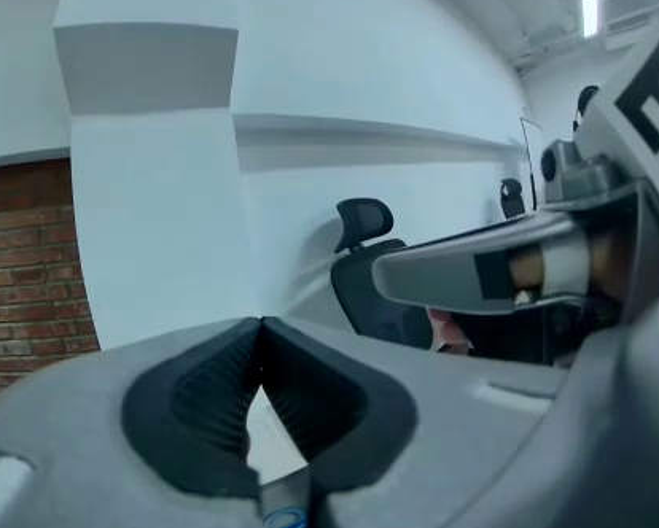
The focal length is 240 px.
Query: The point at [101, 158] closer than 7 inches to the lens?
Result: Nope.
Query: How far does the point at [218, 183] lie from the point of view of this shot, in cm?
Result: Around 52.5 centimetres.
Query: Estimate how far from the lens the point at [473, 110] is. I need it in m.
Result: Around 1.530 metres.
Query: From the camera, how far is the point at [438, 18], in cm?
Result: Around 133.2 centimetres.
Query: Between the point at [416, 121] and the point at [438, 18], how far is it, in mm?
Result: Around 1381 millimetres.
